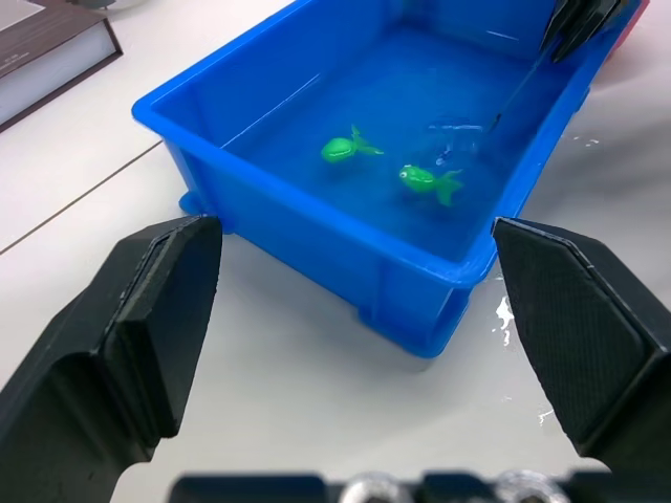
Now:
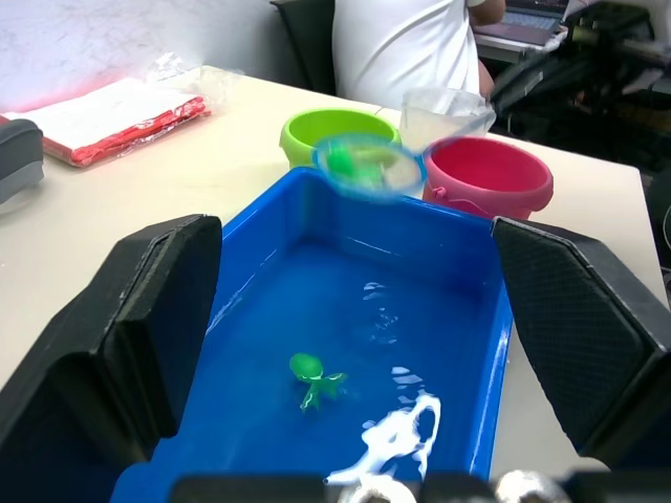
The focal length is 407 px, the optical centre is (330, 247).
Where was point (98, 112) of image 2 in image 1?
out of view
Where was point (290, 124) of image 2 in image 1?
out of view
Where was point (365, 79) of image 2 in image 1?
out of view
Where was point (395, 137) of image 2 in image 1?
out of view
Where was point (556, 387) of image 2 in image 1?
on the gripper
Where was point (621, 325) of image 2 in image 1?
on the gripper
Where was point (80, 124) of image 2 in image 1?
out of view
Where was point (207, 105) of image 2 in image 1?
out of view
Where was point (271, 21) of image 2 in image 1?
out of view
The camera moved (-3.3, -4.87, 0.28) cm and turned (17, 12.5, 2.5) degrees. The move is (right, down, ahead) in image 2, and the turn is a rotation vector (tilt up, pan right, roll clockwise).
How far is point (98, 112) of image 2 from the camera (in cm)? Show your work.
In image 1: out of view, so can't triangulate
Depth by eye ≈ 55.2 cm
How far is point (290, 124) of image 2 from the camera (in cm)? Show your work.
In image 1: out of view, so can't triangulate
Depth by eye ≈ 37.3 cm
